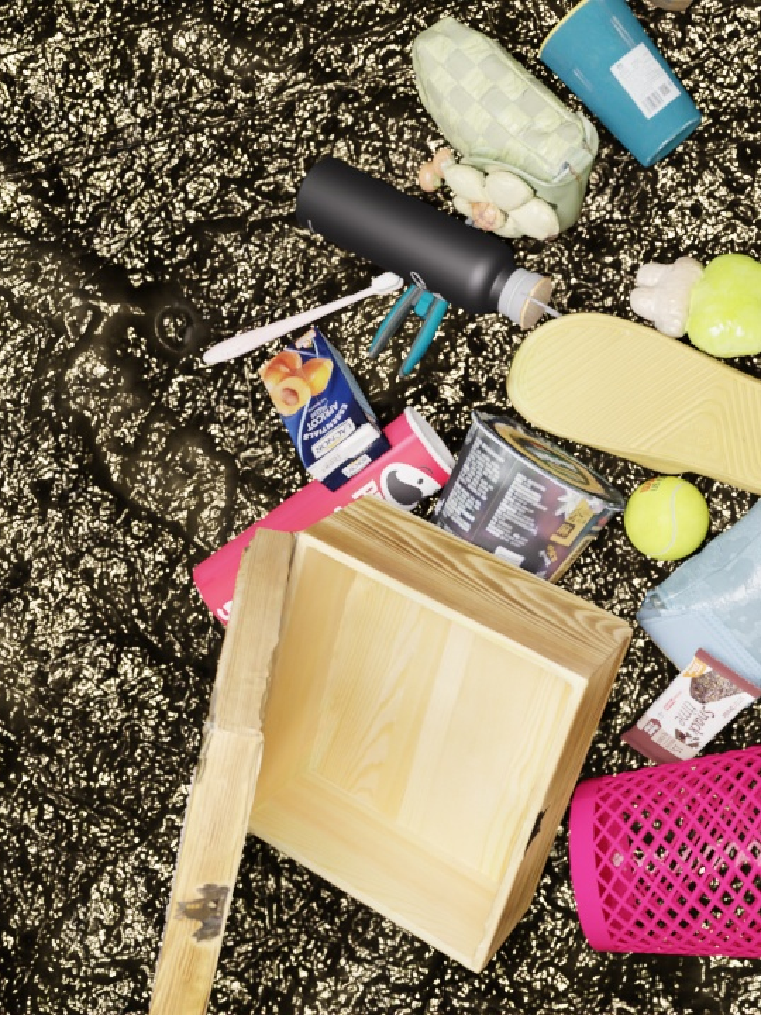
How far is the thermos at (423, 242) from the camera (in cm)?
101.0
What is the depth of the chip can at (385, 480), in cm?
104.0
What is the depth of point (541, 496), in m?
0.935
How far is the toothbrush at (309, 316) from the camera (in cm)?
106.7
